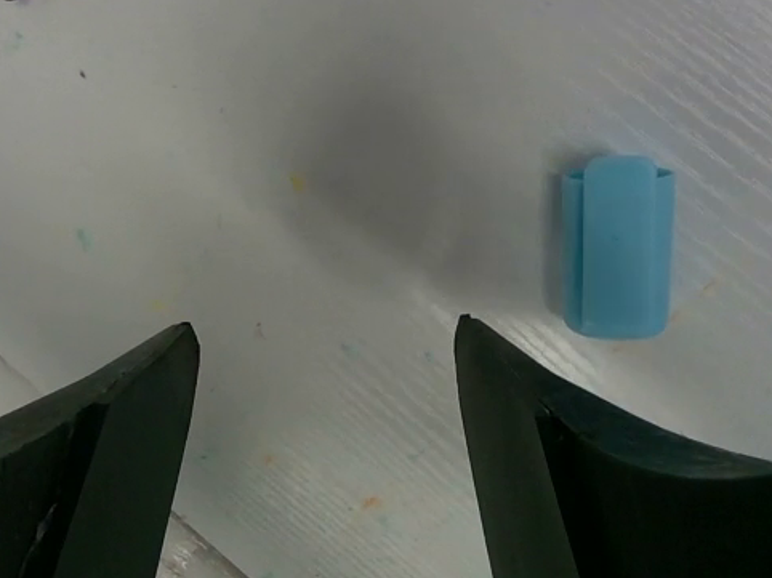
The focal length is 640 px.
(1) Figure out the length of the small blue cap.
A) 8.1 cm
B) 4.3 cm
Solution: B) 4.3 cm
